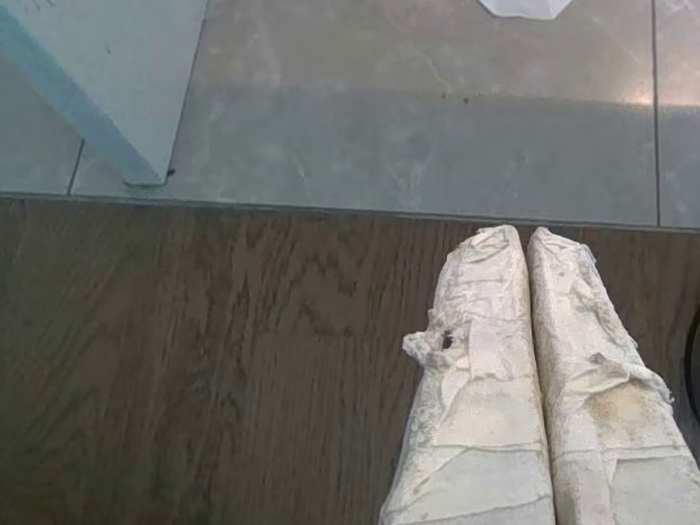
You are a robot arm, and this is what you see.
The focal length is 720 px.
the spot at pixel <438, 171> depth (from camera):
30 inches.
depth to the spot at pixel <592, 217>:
29 inches.
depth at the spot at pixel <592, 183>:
29 inches.
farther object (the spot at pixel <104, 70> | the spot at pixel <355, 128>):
The spot at pixel <355, 128>.
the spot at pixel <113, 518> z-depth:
27 inches.
